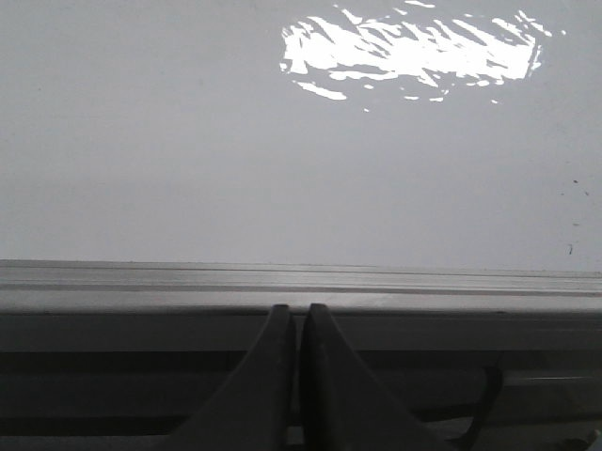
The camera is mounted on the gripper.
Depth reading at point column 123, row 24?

I'd say 19.9 centimeters.

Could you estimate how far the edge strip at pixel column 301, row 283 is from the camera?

Depth: 18.9 centimeters.

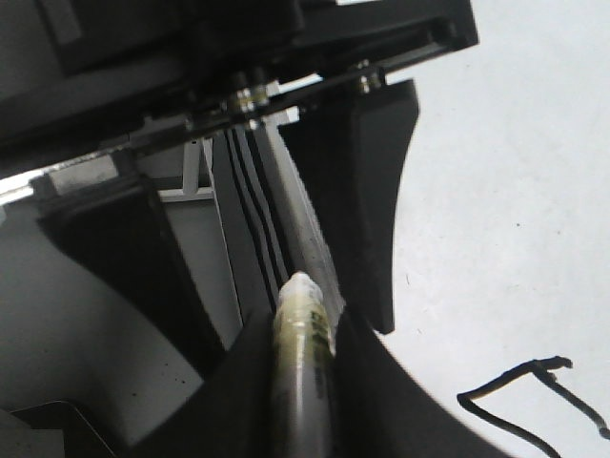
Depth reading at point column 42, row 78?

I'd say 8.9 centimeters.

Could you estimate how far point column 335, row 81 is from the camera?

Depth: 11.0 centimeters.

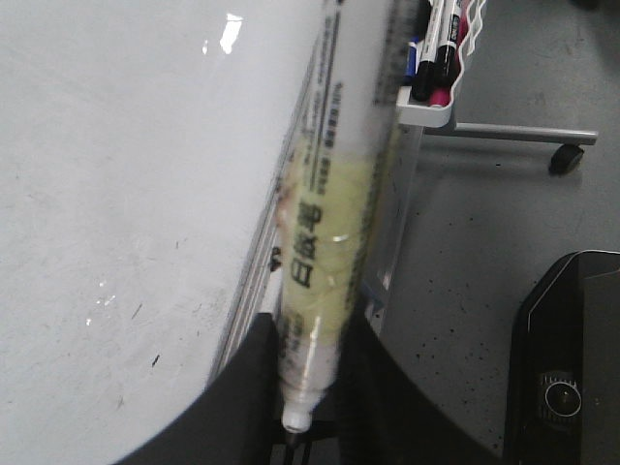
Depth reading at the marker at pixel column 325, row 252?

I'd say 9.7 centimeters.

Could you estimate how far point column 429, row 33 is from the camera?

Depth: 41.8 centimeters.

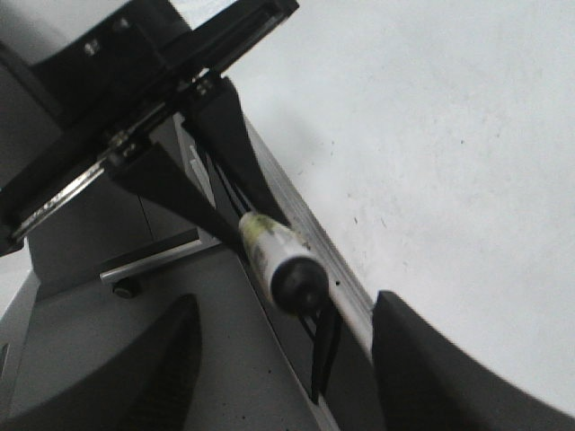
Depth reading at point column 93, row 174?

I'd say 18.1 centimeters.

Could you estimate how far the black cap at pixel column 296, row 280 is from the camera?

Depth: 11.7 centimeters.

